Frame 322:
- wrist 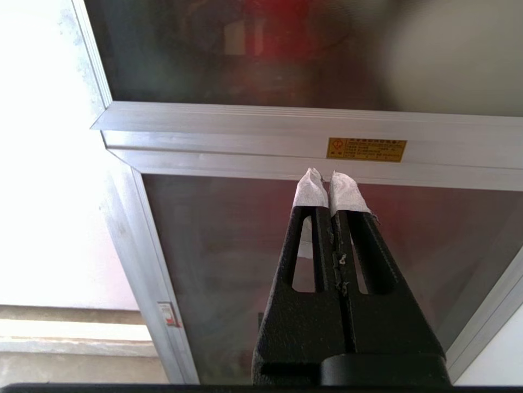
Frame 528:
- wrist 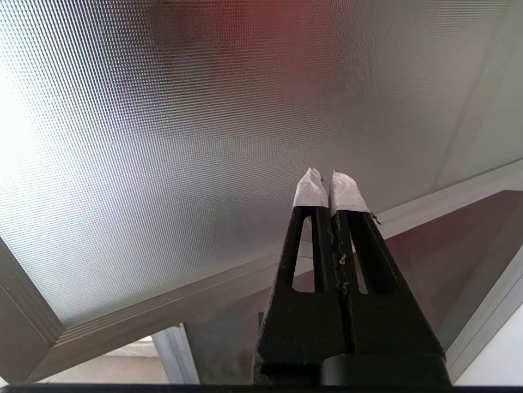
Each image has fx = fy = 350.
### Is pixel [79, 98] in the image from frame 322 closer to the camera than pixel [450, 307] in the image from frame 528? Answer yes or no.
Yes

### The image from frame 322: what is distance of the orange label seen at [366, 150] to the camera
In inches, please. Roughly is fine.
About 15 inches

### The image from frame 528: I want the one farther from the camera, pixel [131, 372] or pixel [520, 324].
Pixel [131, 372]

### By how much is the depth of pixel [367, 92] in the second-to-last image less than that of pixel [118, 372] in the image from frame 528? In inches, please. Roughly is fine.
30 inches

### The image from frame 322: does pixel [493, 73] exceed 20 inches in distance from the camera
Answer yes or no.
No

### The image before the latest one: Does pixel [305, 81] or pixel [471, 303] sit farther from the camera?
Pixel [471, 303]

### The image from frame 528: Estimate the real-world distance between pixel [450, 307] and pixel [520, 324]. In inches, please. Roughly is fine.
About 5 inches

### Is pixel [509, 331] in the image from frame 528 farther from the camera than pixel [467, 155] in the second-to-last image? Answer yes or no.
Yes

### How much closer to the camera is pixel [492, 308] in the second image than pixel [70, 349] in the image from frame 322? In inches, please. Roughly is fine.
22 inches

